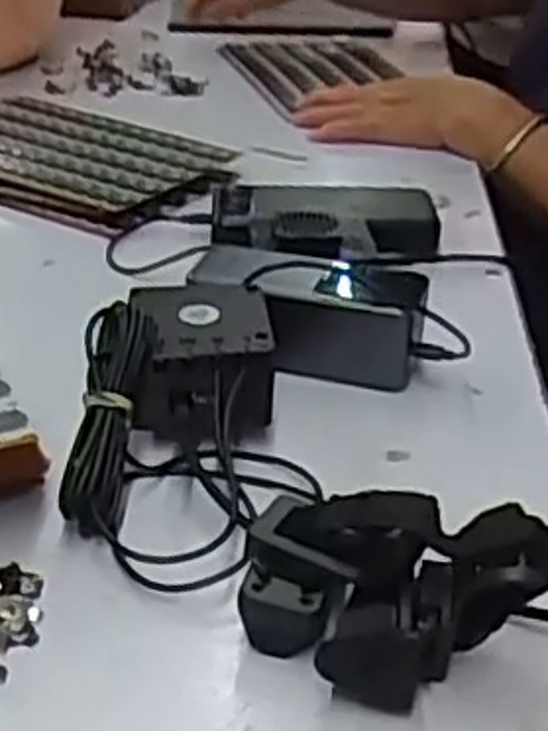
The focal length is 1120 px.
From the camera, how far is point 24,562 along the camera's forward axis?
0.48 metres

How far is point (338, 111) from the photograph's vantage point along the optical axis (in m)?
1.02

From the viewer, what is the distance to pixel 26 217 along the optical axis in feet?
2.73

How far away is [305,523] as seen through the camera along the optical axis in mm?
436

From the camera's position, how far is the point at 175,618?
1.509 ft

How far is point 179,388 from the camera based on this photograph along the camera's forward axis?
548 mm

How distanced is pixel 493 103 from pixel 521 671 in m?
0.62

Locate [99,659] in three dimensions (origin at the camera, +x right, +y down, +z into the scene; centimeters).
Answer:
(-7.0, 11.8, 43.9)

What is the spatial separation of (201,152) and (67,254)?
0.626 ft

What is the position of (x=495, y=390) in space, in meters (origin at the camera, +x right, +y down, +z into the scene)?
(0.121, 0.015, 0.630)

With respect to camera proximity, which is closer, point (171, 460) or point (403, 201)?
point (171, 460)

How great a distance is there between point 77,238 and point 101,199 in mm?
50

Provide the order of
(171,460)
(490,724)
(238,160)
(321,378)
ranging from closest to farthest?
1. (490,724)
2. (171,460)
3. (321,378)
4. (238,160)

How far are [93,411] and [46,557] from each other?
70 millimetres

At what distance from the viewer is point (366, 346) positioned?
0.62 m

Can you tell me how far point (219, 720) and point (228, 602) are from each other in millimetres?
61

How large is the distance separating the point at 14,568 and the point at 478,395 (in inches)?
11.02

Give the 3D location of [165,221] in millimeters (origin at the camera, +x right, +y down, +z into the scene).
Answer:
(-79, -103, 819)

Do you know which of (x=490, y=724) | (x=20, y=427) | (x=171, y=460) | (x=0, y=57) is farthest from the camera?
(x=0, y=57)

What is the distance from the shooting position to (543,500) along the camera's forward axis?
0.56m

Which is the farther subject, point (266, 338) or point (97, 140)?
point (97, 140)

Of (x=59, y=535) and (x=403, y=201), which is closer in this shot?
(x=59, y=535)

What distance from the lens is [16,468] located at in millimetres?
482
